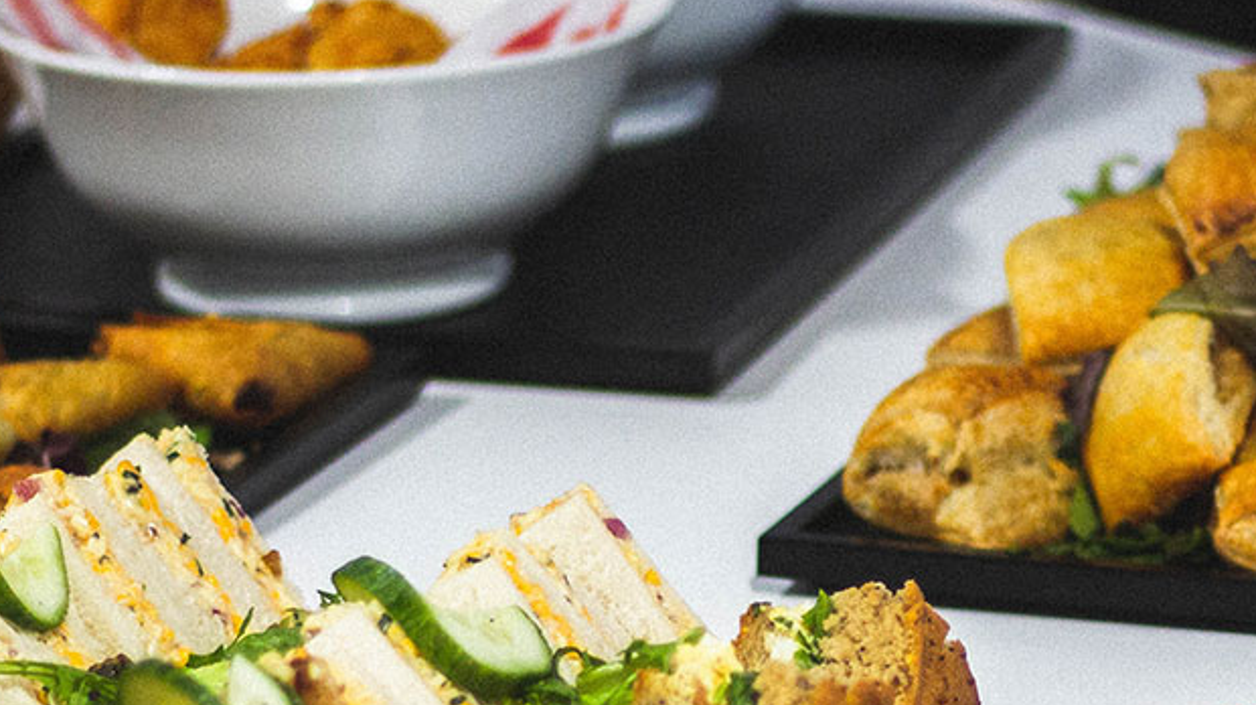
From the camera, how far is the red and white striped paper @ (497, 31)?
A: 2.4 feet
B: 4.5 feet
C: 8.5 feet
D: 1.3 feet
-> B
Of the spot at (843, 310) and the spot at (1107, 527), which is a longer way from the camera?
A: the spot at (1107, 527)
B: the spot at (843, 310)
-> B
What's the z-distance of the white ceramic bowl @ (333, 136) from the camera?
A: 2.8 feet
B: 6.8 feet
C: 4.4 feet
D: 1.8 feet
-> C
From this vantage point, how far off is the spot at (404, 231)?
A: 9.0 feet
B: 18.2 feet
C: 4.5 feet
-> C
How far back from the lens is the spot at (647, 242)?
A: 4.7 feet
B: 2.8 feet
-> A
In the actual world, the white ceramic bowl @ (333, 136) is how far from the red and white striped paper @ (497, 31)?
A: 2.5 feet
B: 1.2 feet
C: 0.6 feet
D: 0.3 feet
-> D
